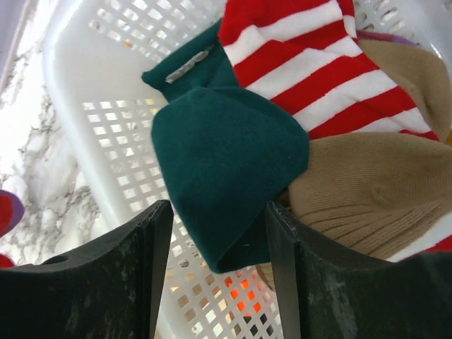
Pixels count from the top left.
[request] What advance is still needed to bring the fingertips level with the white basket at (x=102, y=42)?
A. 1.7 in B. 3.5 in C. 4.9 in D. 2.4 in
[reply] C
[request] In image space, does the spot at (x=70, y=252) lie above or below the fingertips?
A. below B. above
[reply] A
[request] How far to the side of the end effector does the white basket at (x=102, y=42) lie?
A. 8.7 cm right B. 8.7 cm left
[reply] B
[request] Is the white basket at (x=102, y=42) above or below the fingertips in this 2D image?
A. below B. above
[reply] B
